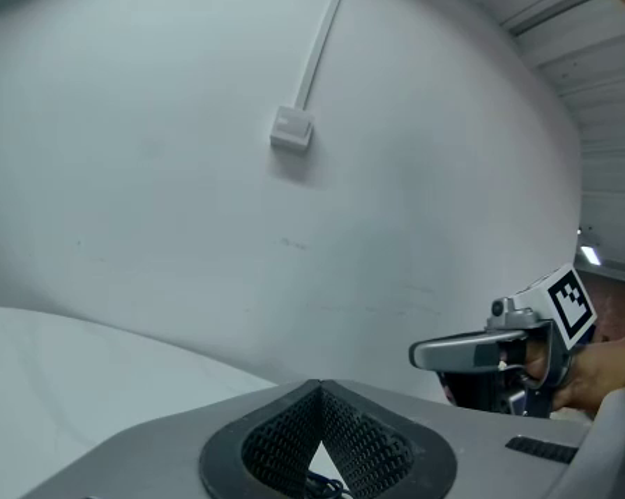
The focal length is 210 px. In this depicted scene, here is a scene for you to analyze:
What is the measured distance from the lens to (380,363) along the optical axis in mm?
602

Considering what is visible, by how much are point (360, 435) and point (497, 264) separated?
952mm

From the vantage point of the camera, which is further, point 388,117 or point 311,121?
point 388,117

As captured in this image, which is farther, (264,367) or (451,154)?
(451,154)

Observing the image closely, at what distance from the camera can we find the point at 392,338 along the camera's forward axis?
60.2 centimetres

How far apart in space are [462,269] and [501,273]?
0.269 m

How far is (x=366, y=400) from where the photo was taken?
0.246ft

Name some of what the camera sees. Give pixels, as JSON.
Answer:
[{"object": "cord", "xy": [329, 494]}]

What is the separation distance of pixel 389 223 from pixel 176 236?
1.805 ft

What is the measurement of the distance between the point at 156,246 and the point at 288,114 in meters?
0.436

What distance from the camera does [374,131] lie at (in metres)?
0.536

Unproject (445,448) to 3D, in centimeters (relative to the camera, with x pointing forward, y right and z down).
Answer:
(4.0, 4.1, 5.8)

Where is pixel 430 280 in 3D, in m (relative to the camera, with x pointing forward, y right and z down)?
(0.613, 0.375, 0.093)

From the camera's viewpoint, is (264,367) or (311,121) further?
(264,367)

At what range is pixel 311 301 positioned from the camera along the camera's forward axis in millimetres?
538

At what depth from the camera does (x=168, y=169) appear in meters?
0.441

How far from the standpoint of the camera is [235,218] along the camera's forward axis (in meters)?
0.484

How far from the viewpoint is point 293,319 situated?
0.531 m
